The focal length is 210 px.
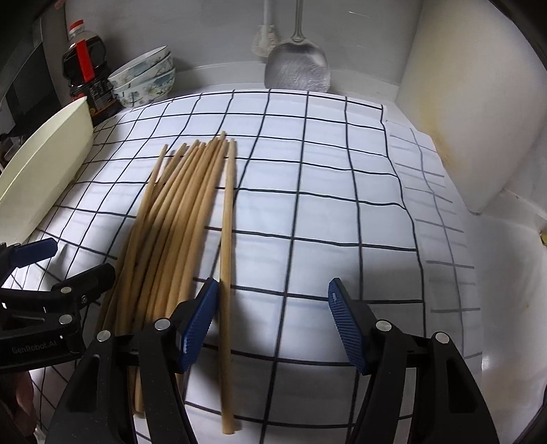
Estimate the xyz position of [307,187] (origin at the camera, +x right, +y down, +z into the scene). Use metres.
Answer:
(0.027, -0.028, 0.167)

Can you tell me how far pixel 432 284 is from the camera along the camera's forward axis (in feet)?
0.388

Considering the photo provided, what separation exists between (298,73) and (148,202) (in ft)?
0.804

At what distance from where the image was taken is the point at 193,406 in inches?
3.06

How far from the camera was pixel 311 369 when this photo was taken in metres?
0.094

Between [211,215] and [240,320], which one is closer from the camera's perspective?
[240,320]

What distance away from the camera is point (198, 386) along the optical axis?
0.086 m

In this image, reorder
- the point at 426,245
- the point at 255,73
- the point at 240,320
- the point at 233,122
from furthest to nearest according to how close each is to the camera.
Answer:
the point at 255,73
the point at 233,122
the point at 426,245
the point at 240,320

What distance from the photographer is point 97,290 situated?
90mm

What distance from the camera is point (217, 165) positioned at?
182mm

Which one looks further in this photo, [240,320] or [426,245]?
[426,245]

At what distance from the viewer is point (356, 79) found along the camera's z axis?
30.4cm

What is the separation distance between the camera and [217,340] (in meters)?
0.103

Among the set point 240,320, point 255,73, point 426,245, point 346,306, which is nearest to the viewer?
point 346,306

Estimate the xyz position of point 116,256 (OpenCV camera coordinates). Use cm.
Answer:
(-12.2, 2.5, 13.1)

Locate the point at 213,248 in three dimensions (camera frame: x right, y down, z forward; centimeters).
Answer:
(-4.0, 1.7, 13.8)

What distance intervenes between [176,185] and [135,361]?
0.144m

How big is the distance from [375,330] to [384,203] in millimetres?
117

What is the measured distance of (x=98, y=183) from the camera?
0.592ft

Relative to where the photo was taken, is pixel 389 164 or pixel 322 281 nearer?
pixel 322 281

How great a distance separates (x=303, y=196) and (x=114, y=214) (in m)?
0.168

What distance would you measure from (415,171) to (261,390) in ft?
0.794

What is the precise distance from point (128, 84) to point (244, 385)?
1.288 feet
